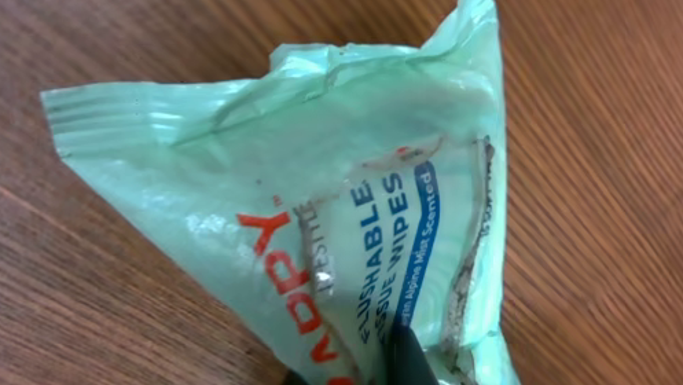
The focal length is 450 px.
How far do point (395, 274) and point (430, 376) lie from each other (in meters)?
0.021

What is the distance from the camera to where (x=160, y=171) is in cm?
8.3

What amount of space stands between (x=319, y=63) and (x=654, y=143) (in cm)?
11.0

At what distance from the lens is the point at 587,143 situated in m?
0.126

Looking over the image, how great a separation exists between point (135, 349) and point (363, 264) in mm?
64

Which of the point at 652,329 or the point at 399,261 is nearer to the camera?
the point at 399,261

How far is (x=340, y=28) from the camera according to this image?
0.102 metres

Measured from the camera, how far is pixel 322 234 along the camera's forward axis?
79mm

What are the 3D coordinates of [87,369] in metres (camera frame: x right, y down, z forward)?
(-0.060, 0.041, 0.106)

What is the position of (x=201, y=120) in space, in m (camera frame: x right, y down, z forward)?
(-0.027, -0.014, 0.089)

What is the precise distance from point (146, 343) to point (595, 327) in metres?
0.138

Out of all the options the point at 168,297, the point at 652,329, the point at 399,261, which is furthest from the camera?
the point at 652,329

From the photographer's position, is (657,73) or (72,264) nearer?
(72,264)

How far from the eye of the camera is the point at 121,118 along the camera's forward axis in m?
0.089

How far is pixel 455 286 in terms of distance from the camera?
94mm

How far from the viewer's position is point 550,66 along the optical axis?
0.117 meters

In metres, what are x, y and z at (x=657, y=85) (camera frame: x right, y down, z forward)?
(0.094, -0.032, 0.128)

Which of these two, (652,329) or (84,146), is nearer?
(84,146)

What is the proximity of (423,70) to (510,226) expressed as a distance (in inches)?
2.27

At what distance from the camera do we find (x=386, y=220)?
3.31 inches

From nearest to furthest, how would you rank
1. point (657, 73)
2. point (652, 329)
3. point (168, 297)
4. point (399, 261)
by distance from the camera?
point (399, 261) < point (168, 297) < point (657, 73) < point (652, 329)

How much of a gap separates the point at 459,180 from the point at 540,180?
0.047m

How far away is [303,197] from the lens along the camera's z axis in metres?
0.079
